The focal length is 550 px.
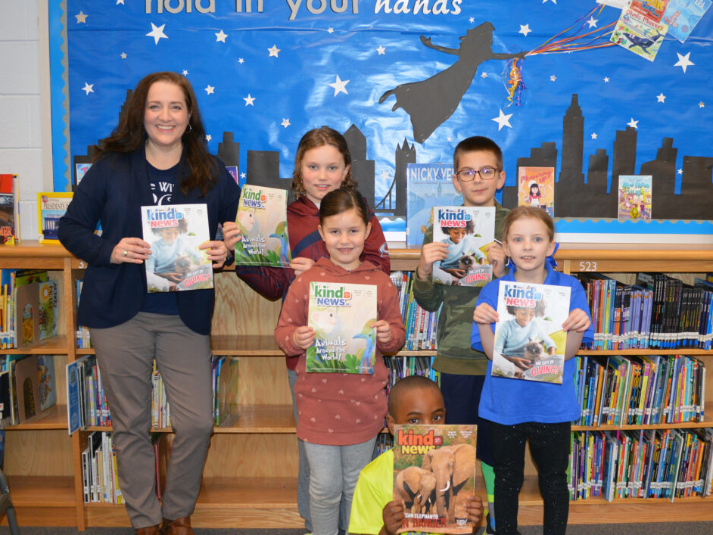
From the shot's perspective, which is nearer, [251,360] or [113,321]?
[113,321]

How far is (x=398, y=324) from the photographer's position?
2019 millimetres

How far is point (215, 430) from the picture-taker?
268 centimetres

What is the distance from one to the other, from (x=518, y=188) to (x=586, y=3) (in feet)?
3.44

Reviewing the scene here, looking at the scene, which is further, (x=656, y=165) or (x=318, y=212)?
(x=656, y=165)

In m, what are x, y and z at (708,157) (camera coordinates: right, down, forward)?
(1.96, -0.61, 3.04)

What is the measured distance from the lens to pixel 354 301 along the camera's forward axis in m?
1.85

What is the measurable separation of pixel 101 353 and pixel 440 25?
7.59ft

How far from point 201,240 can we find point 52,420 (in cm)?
141

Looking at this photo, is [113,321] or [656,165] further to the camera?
[656,165]

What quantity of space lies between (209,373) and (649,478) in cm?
222

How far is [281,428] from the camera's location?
8.83 feet

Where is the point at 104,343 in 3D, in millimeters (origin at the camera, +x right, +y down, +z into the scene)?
(-1027, 311, 2232)

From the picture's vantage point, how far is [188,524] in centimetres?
243

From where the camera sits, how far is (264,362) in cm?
298

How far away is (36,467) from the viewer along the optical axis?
9.92ft

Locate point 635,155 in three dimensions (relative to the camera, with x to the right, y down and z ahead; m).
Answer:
(1.53, -0.62, 3.01)

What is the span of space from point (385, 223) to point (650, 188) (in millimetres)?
1478

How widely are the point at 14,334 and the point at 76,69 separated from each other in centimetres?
140

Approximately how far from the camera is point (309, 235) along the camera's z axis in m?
2.25

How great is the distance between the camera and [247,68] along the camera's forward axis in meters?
2.90
